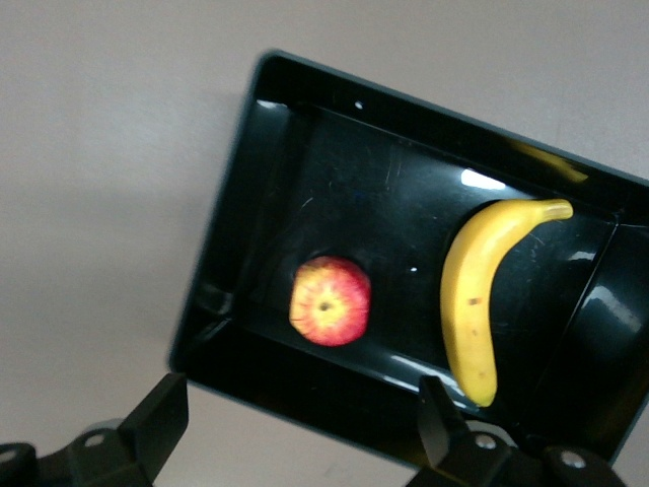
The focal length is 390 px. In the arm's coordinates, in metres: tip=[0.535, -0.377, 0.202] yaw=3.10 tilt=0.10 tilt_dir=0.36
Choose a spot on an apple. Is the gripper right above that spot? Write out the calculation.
Apple: pixel (332, 302)
Where the gripper would land: (330, 305)
Error right in the picture ≈ 0.001 m
Error up in the picture ≈ 0.001 m
Picture right, in the arm's axes = (cos(yaw), sin(yaw)) = (cos(3.10), sin(3.10)) = (-0.999, 0.042)
Picture up, in the arm's axes = (-sin(yaw), cos(yaw)) = (-0.042, -0.999)
Move = error right × picture right + error up × picture up = 0.001 × (-0.999, 0.042) + 0.001 × (-0.042, -0.999) = (-0.001, -0.001) m
New position = tip + move = (0.535, -0.377) + (-0.001, -0.001) = (0.534, -0.378) m
Length of the move = √((-0.001)² + (-0.001)²) = 0.001 m
Lined up (within 0.02 m)? 0.001 < 0.02, so yes
